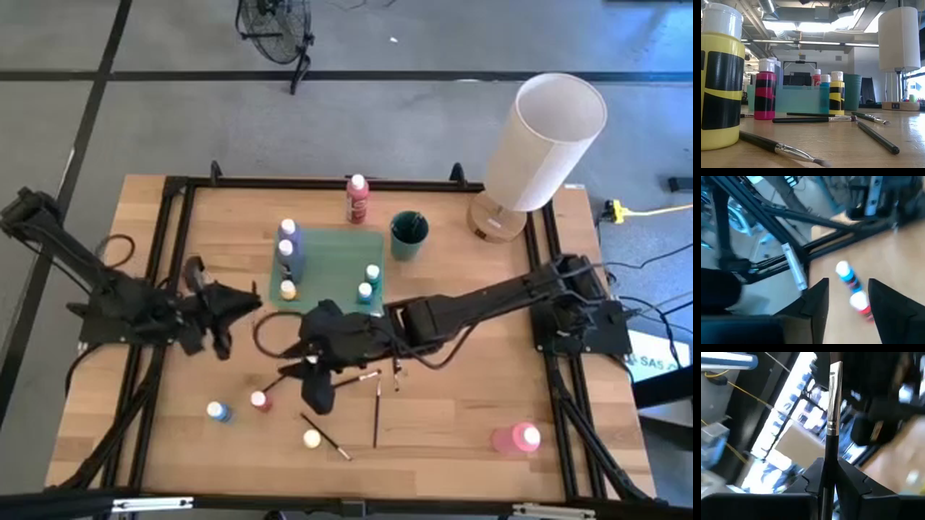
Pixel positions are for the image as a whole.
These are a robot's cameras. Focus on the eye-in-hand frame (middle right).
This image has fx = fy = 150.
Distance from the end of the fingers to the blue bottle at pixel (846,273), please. 8.7 inches
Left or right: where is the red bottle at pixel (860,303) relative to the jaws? right
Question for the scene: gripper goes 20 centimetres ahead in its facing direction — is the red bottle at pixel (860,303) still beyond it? nope
